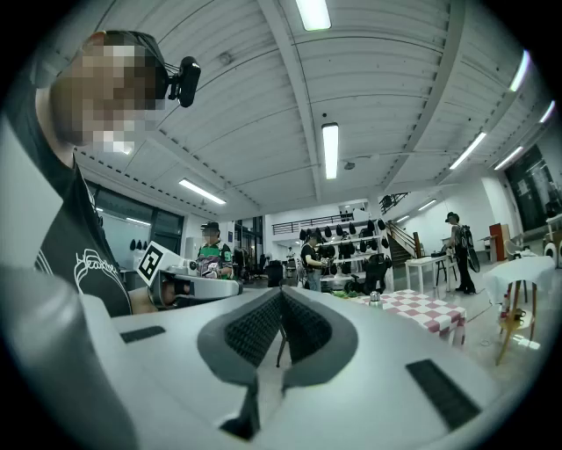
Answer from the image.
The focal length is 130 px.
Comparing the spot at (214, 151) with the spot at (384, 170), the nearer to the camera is the spot at (214, 151).
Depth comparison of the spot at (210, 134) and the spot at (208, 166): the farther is the spot at (208, 166).
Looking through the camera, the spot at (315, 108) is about 1.33 m away.
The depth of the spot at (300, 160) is 2.28 m.
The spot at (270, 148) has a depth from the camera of 1.95 m.
